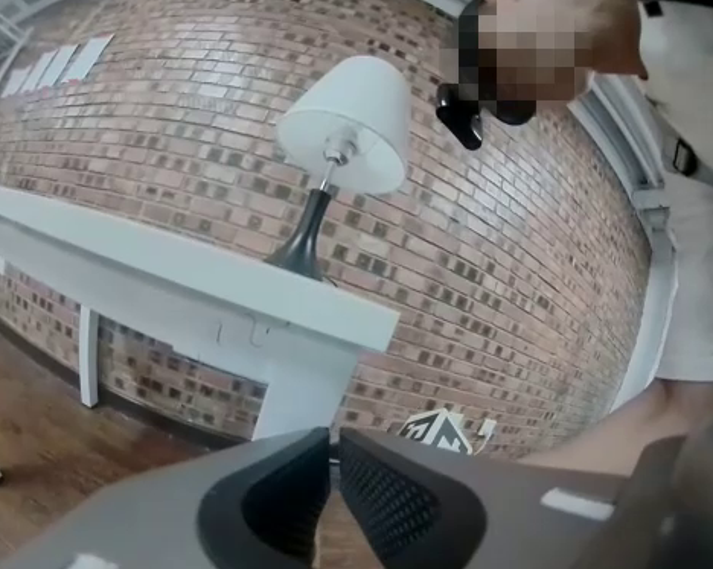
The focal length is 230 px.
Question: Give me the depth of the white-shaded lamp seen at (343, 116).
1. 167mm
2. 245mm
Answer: 2. 245mm

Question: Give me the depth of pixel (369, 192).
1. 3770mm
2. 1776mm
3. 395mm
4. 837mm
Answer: 3. 395mm

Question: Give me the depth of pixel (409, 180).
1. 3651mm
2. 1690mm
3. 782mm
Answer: 3. 782mm

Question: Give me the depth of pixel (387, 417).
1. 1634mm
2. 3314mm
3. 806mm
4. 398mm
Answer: 3. 806mm

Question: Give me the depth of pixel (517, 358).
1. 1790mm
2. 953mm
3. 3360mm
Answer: 2. 953mm

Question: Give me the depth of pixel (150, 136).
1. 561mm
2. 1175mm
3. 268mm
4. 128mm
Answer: 1. 561mm

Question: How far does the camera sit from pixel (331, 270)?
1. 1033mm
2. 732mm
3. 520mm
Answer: 2. 732mm

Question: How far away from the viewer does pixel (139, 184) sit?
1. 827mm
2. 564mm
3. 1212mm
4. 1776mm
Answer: 2. 564mm

